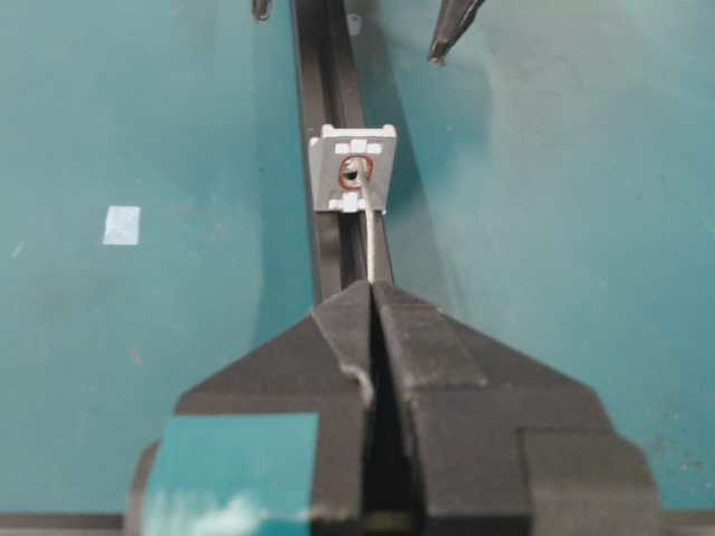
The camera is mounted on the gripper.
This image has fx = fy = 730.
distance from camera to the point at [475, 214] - 266 mm
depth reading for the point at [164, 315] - 220 mm
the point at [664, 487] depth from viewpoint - 203 mm
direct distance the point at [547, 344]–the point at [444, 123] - 112 mm
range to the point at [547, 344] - 232 mm
